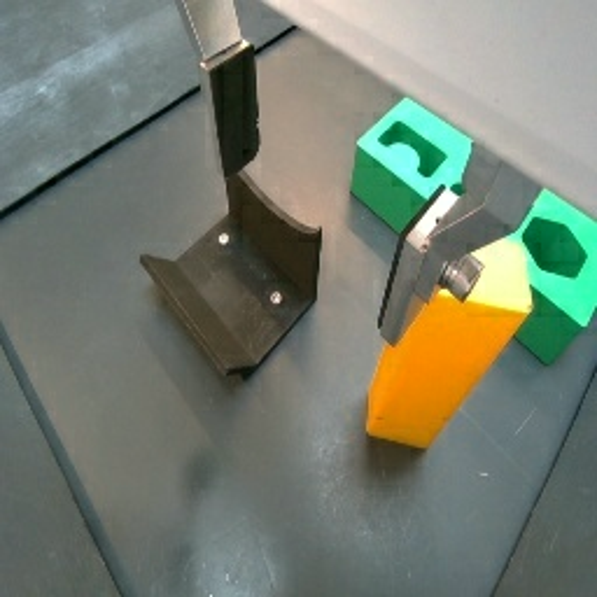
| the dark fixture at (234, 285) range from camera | 34.5 centimeters |
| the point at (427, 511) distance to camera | 26.6 centimeters |
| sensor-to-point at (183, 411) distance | 29.9 centimeters |
